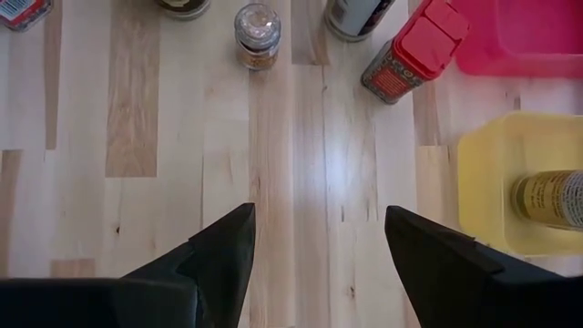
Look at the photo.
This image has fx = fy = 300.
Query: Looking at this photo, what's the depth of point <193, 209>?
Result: Roughly 28.8 cm from the viewpoint.
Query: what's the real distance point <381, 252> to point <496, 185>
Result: Roughly 12.4 cm.
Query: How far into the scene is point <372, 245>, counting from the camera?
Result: Roughly 30.5 cm from the viewpoint.
